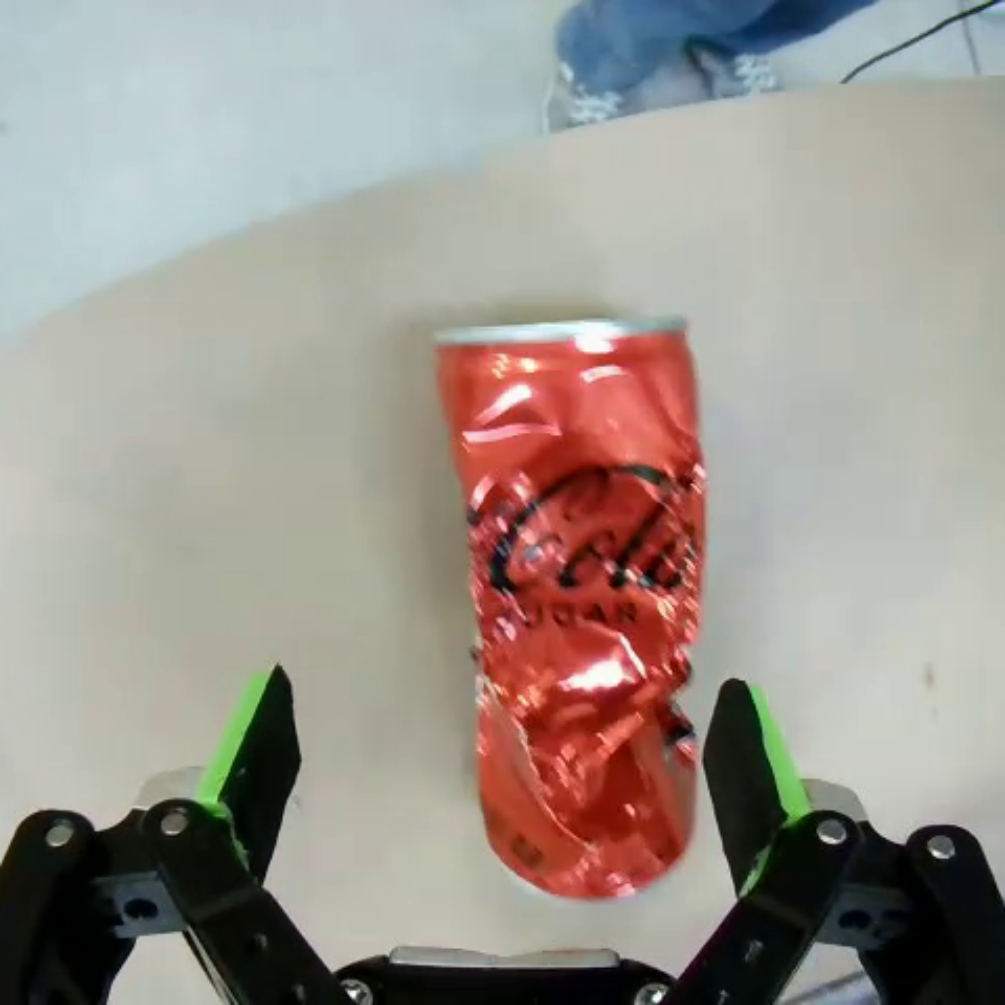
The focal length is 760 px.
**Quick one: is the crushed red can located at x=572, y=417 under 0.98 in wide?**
No

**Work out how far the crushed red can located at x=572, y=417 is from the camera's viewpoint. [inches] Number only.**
5.2

